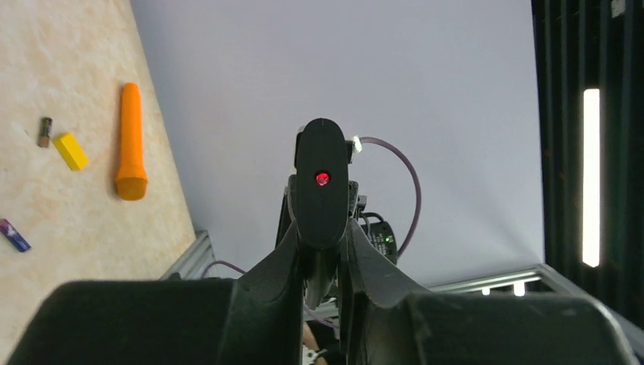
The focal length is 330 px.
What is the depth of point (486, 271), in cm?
95.4
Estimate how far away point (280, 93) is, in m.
0.825
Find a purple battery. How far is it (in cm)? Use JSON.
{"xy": [7, 230], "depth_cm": 35.5}
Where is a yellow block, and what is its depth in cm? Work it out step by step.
Pixel: (70, 150)
Opposite edges: (61, 136), (82, 168)
Apparent size = √((82 − 61)² + (168 − 136)²) = 38 px
Physical size ≈ 5.1 cm
Distance = focal length × physical size ÷ apparent size = 330 × 5.1 ÷ 38 = 44.3 cm
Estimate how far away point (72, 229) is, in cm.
45.1
